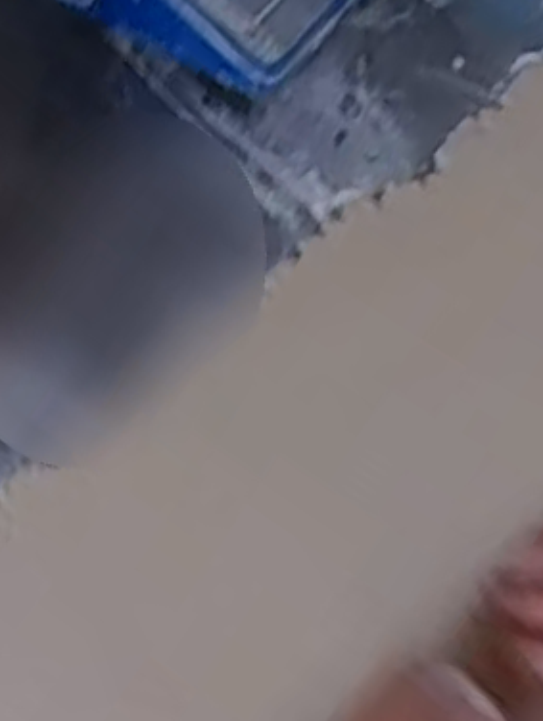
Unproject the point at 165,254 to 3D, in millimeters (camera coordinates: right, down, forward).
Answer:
(-70, -71, 733)

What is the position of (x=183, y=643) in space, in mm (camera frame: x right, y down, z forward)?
(-47, 149, 589)

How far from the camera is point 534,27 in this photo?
770mm

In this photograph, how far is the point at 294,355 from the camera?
642 millimetres

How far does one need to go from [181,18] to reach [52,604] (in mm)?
382

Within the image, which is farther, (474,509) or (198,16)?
(198,16)

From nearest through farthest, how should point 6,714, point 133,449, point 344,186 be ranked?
1. point 6,714
2. point 133,449
3. point 344,186

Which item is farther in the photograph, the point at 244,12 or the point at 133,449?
the point at 244,12

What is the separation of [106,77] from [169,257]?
17.5cm

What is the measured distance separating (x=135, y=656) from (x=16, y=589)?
72mm

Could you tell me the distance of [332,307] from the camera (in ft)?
2.12

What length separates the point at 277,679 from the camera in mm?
589

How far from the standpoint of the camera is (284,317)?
64.2cm

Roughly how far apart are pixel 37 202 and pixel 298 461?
10.40 inches

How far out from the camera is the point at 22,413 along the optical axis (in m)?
0.65

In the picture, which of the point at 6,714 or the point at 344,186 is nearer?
the point at 6,714

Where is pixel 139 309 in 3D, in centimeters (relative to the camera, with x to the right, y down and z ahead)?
(-8.5, -3.3, 70.7)

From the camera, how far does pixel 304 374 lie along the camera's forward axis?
2.102 ft

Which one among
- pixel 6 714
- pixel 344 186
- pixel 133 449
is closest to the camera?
pixel 6 714

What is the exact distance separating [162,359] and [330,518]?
147mm

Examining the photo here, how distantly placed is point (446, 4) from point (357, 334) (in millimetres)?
279

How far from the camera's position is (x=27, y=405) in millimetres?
654

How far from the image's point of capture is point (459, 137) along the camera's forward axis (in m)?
0.72
